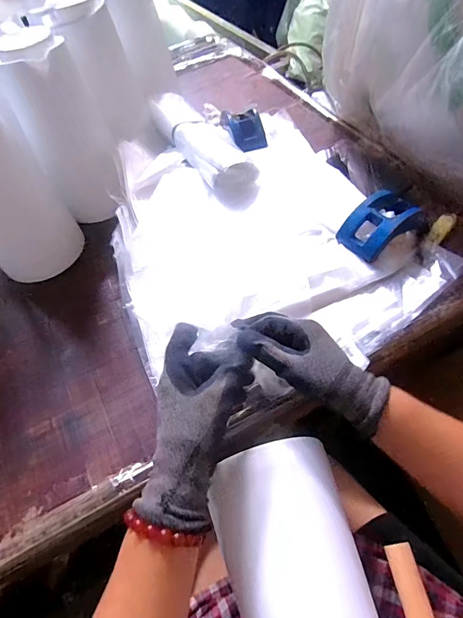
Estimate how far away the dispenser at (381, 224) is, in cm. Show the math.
Edge pixels: (344, 247), (417, 206)
Real span ≈ 11.5 cm
Span in pixels = √((417 - 344)² + (247 - 206)²) = 84 px
Focal length ≈ 380 px
Distance from the camera = focal length × real span / span in pixels = 380 × 11.5 / 84 = 52.0 cm
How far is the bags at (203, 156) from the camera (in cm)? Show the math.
Edge pixels: (161, 94), (252, 202)
Real span ≈ 23.8 cm
Span in pixels = √((252 - 161)² + (202 - 94)²) = 141 px
Distance from the camera = focal length × real span / span in pixels = 380 × 23.8 / 141 = 64.1 cm
